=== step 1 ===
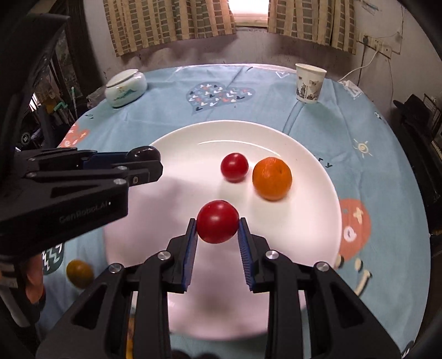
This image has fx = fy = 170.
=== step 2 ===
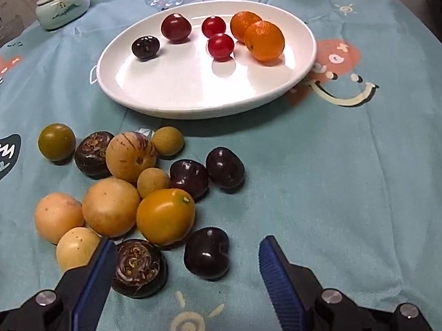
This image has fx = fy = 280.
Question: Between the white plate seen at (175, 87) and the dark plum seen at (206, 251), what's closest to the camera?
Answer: the dark plum

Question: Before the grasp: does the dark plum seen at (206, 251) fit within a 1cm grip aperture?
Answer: no

